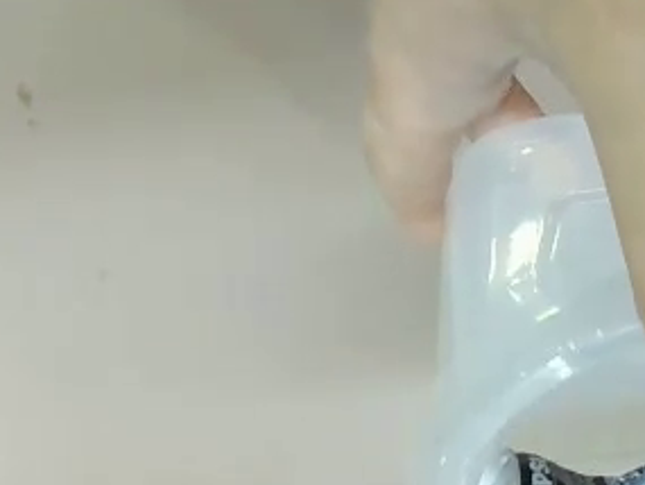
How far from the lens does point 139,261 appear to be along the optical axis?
367 mm

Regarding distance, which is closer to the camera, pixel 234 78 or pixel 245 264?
pixel 234 78

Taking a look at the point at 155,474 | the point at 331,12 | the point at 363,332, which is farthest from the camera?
the point at 155,474

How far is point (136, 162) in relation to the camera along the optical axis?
0.34 meters

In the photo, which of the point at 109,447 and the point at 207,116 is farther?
the point at 109,447

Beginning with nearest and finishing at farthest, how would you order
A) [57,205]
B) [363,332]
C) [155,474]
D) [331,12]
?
[331,12] → [57,205] → [363,332] → [155,474]

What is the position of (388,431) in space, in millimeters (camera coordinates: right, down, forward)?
(34, 100, 427)

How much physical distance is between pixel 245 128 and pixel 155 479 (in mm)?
213

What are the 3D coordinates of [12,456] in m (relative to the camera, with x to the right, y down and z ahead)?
(-0.175, 0.113, 0.425)

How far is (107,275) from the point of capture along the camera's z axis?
14.55 inches

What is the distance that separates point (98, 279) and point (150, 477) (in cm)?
13.0

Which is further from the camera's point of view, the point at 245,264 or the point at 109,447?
the point at 109,447

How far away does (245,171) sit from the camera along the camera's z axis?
0.35 meters

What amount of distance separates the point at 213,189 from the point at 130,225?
4.1cm

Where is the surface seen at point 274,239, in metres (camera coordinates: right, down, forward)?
(-0.021, -0.002, 0.365)

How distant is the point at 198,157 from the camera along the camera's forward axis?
1.123 ft

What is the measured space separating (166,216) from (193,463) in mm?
151

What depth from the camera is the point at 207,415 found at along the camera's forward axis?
0.42 meters

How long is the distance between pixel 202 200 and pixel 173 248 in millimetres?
28

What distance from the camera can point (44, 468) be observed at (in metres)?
0.43

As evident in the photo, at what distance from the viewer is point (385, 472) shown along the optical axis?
0.44 metres

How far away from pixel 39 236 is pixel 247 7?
13.8 centimetres

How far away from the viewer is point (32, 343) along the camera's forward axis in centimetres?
38.7
